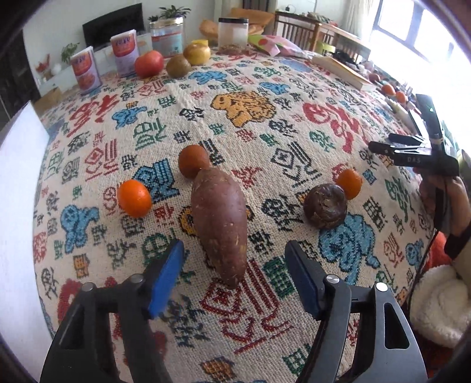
camera proximity the small orange at [134, 200] vs the brown fruit at [193, 158]: small orange
width of the sweet potato at [218, 201] (centimeters): 3.4
distance from camera to the wrinkled dark fruit at [324, 205] (centimeters): 13.8
distant one of the sweet potato at [218, 201], the red apple at [149, 64]: red apple
